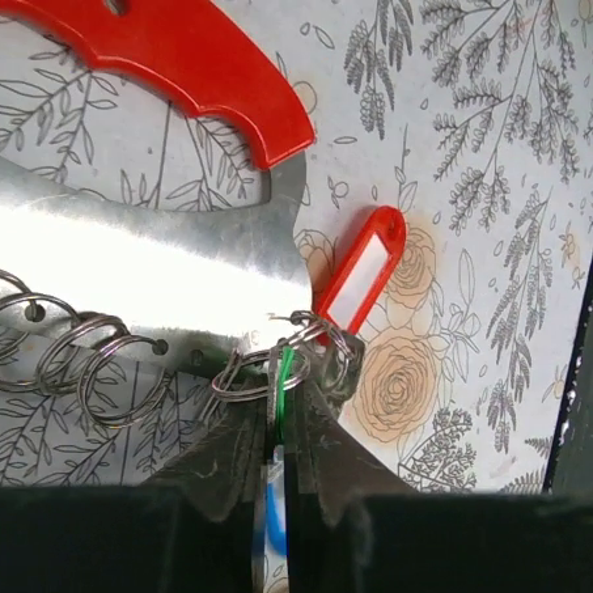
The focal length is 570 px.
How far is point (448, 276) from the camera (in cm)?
20.2
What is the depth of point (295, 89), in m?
0.156
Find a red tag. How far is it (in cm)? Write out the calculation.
Position in the image: (360, 275)
Opposite edges: (333, 322), (400, 212)
Size in the image = sqrt((400 - 333)^2 + (322 - 212)^2) = 129 px
Physical size: about 4.1 cm
Depth = focal length * physical size / size in the image = 570 * 4.1 / 129 = 18.1 cm
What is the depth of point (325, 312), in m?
0.166
